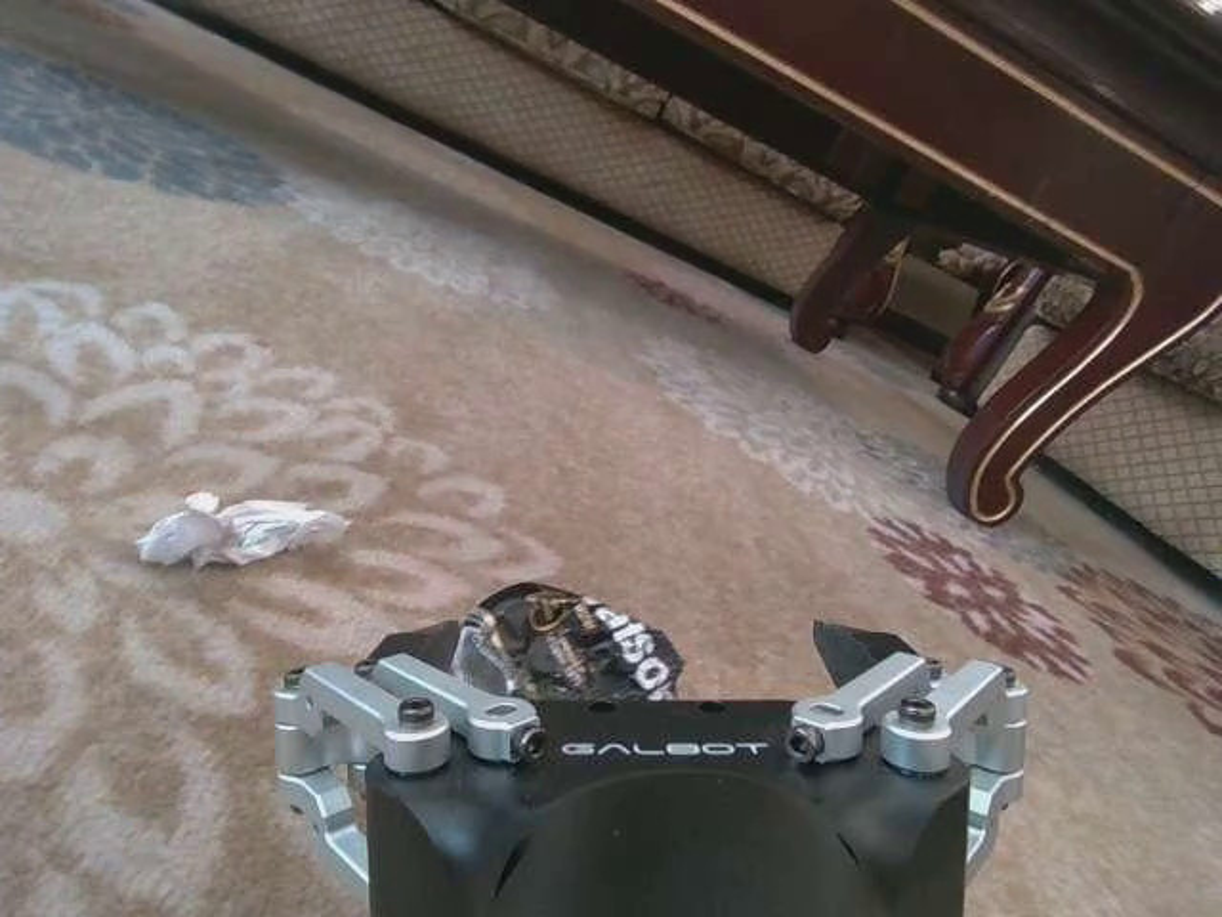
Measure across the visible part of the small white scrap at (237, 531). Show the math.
Physical span ~ 7.3 cm
Opposite edges: (152, 526), (337, 537)
Span in the image = sqrt((337 - 152)**2 + (537 - 526)**2) = 185 px
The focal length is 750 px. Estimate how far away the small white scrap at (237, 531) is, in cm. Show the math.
Depth = focal length * physical span / span in the image = 750 * 7.3 / 185 = 29.6 cm
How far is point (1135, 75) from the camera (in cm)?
68.1
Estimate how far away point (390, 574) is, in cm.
32.2
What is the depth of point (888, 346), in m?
2.360
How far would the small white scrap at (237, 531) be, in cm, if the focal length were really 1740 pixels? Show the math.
Depth = focal length * physical span / span in the image = 1740 * 7.3 / 185 = 68.7 cm
